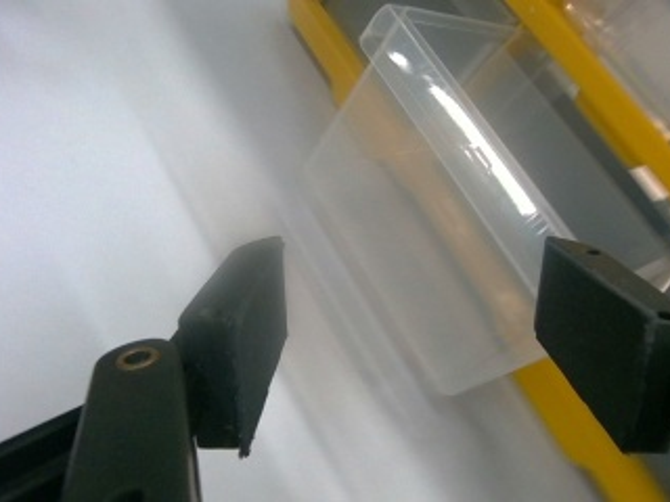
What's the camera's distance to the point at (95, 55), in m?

0.208 m

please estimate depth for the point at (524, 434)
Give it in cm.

21.4 cm

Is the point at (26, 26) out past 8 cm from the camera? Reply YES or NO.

YES

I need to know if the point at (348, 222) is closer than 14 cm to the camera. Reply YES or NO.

NO

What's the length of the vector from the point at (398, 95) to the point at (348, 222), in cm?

8.5 cm

